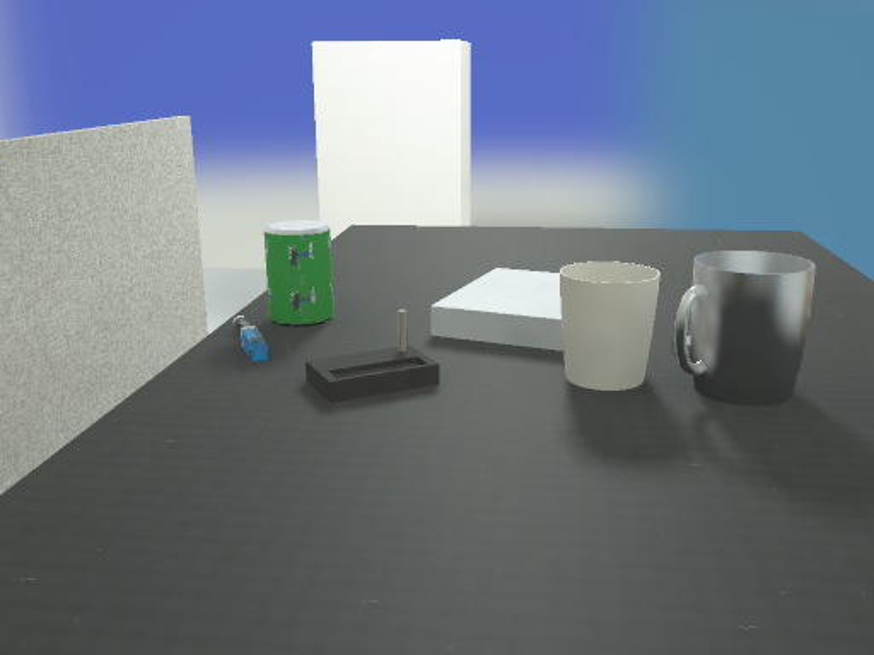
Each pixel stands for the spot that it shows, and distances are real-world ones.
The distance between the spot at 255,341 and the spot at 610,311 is 34.7 centimetres.
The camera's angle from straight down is 74°.
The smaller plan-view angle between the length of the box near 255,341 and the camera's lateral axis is 68°.
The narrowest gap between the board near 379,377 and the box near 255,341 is 7.6 centimetres.
